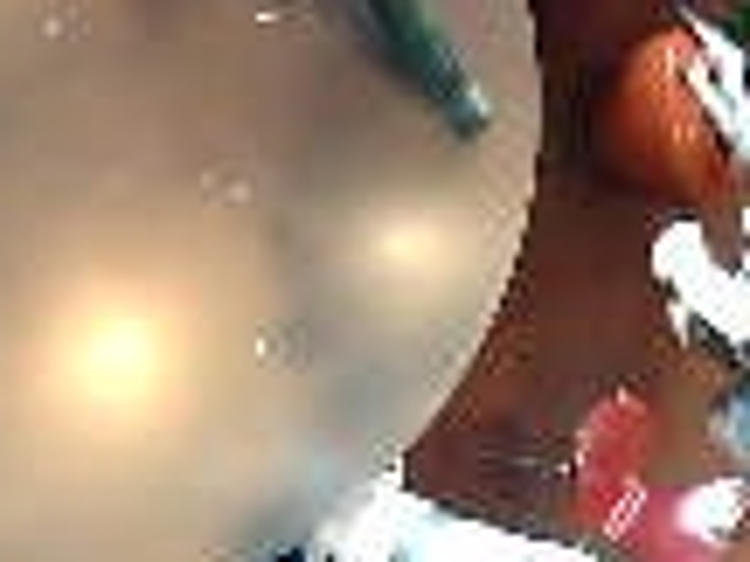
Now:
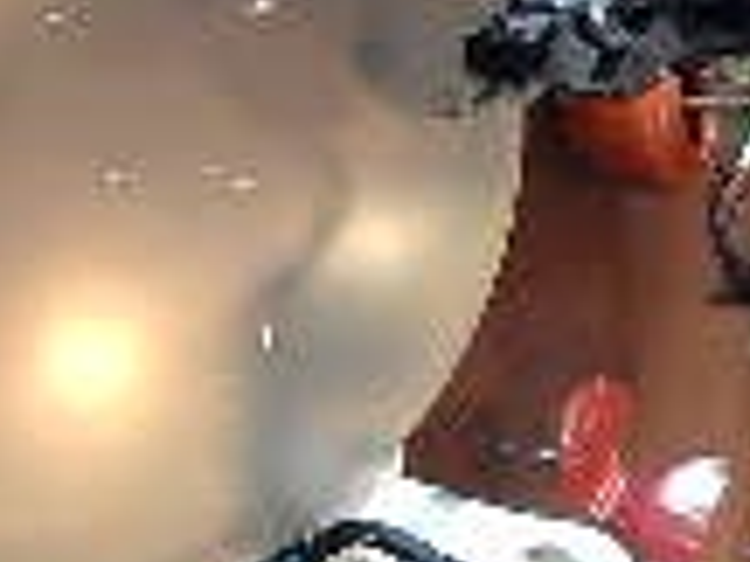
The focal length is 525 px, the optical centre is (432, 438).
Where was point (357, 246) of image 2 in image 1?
[357, 257]
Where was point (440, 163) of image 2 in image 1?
[443, 173]
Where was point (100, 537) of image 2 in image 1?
[93, 537]
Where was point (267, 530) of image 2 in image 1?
[262, 539]
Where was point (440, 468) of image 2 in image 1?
[442, 481]
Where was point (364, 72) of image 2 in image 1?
[364, 78]
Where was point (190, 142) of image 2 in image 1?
[193, 151]
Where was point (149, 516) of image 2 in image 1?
[142, 518]
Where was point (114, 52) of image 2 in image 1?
[119, 62]
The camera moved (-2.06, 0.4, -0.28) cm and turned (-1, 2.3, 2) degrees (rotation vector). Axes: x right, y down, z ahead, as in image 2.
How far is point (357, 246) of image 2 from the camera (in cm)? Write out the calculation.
Match in image 1: (357, 257)
Lens distortion: too large to triangulate
Depth ≈ 43.2 cm
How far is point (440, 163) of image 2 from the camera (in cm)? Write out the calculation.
Match in image 1: (443, 173)
Lens distortion: too large to triangulate
Depth ≈ 47.8 cm
